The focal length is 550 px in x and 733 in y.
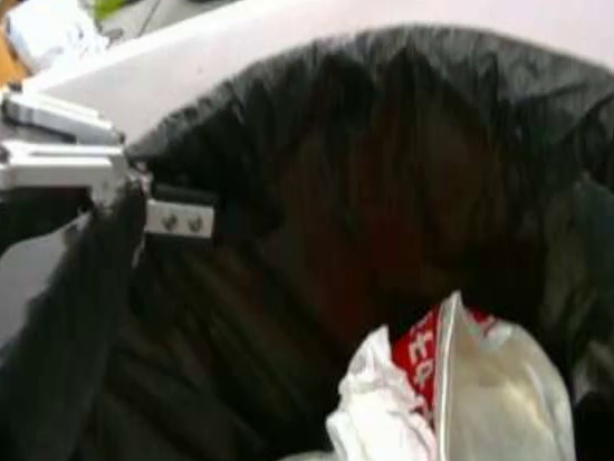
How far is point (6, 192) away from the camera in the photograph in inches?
7.82

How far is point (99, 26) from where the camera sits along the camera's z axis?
2141 millimetres

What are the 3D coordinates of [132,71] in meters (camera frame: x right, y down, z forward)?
(-0.140, -0.096, 0.437)

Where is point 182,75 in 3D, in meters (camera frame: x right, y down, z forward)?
(-0.101, -0.095, 0.443)

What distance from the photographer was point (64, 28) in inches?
73.33

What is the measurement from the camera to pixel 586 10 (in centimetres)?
44.8

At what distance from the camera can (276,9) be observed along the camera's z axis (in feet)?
1.405

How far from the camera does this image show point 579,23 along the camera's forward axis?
45.3 cm

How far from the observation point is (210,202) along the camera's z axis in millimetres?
251

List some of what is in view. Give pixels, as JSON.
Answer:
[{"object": "red-white packet", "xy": [425, 341]}]

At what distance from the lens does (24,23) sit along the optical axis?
1.818 metres
